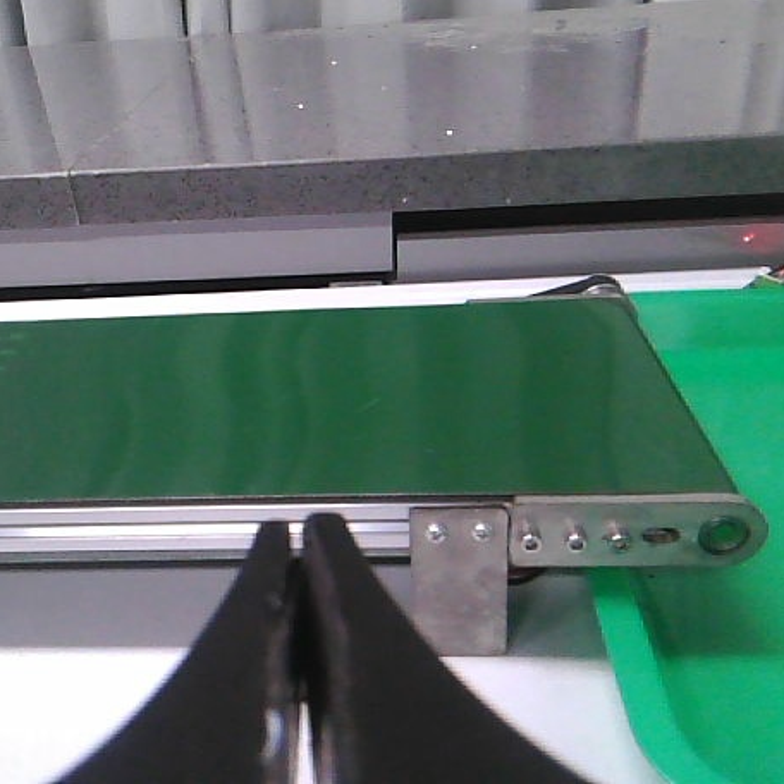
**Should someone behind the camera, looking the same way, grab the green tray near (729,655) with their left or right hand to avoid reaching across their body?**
right

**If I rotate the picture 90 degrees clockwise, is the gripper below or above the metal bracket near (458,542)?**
above

